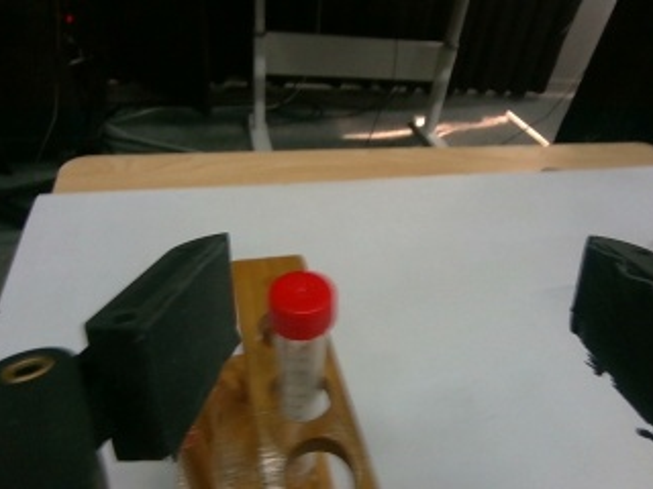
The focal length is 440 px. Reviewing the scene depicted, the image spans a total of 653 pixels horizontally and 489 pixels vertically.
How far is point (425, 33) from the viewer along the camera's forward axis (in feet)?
6.632

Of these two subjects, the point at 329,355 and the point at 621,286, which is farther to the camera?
the point at 329,355

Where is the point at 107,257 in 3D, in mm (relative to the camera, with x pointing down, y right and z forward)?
(9, -154, 325)

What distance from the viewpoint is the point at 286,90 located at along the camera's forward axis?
7.118 ft

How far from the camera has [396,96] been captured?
2284 mm

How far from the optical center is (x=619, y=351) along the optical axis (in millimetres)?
77

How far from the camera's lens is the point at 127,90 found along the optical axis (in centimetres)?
189.1

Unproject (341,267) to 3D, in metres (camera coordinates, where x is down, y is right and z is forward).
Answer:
(0.018, 0.012, 0.340)

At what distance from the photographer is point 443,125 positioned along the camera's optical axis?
81.23 inches

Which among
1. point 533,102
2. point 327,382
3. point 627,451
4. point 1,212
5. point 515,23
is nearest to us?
point 327,382

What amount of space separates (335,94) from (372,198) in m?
1.923

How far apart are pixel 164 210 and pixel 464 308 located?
25.0cm

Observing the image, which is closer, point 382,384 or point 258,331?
point 258,331

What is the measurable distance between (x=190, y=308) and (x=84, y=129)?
156.9cm

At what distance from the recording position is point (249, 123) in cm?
181.5

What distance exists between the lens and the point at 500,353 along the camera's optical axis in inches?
11.41

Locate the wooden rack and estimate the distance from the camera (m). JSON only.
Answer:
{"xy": [282, 406], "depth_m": 0.156}

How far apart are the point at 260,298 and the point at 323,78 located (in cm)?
220.8
